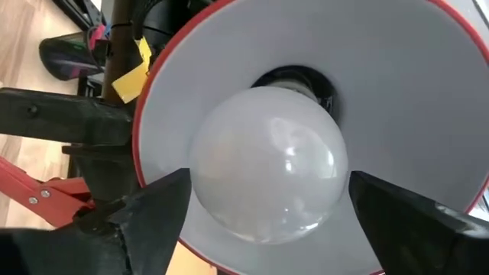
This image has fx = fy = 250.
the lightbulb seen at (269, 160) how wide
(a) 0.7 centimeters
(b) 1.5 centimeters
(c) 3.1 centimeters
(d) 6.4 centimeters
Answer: d
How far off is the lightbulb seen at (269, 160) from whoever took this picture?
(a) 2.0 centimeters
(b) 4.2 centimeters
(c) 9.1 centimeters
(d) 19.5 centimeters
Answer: c
